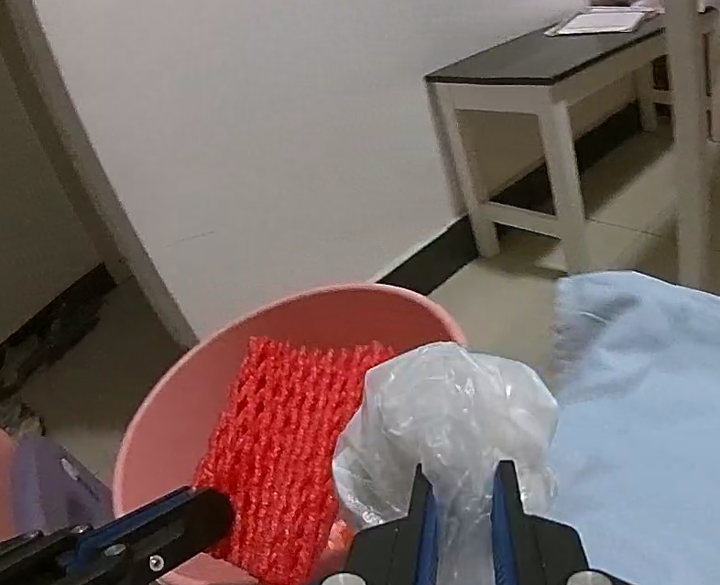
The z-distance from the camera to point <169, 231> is 89 centimetres.
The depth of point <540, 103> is 92 centimetres.
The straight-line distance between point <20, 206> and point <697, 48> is 201 centimetres.
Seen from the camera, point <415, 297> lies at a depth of 34 centimetres.
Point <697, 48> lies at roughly 60 centimetres from the camera.
